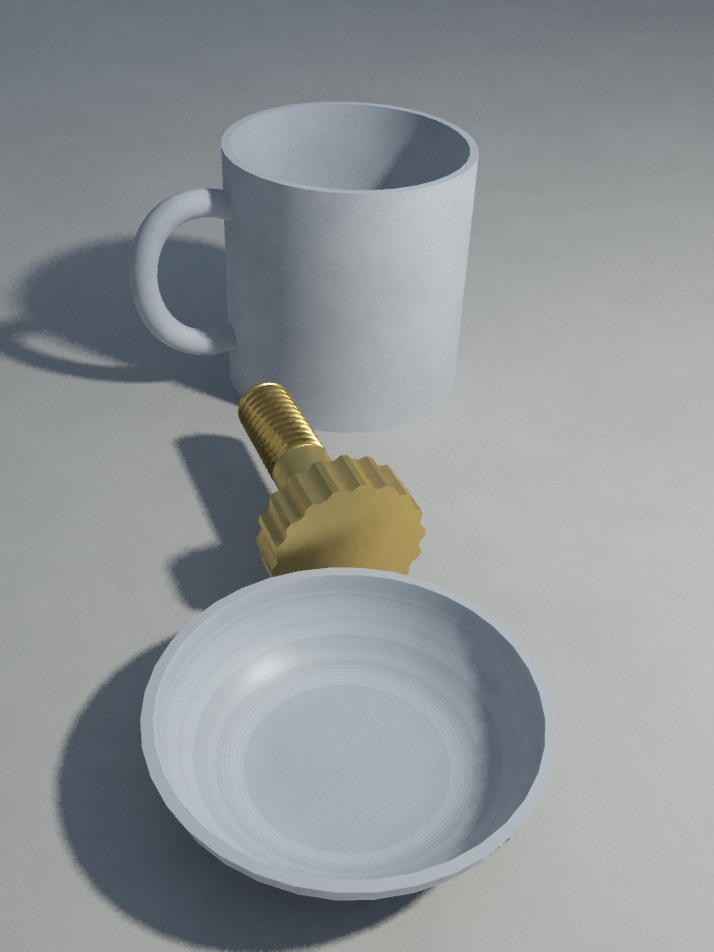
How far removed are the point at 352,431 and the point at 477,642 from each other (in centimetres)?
13.3

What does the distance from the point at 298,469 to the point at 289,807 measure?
0.348ft

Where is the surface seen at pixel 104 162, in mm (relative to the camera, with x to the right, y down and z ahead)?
(-143, -177, 612)

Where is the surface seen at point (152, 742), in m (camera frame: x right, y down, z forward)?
(-0.048, 0.063, 0.254)

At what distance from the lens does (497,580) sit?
13.51 inches

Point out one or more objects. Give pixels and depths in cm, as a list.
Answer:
- bolt [324, 497]: 30.1 cm

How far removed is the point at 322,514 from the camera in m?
0.30

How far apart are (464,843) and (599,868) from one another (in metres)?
0.04

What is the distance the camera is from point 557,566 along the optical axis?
35.0 centimetres

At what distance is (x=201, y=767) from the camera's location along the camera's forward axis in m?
0.27

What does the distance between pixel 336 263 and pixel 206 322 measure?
12.0 centimetres

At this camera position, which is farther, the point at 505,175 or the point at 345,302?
the point at 505,175

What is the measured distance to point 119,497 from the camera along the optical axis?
0.37 meters

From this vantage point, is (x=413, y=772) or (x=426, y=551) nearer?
(x=413, y=772)

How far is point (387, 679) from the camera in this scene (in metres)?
0.30

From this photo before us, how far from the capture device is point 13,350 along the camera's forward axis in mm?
444

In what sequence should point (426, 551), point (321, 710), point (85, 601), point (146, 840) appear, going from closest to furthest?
1. point (146, 840)
2. point (321, 710)
3. point (85, 601)
4. point (426, 551)

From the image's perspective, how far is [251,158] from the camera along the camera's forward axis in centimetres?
41.1
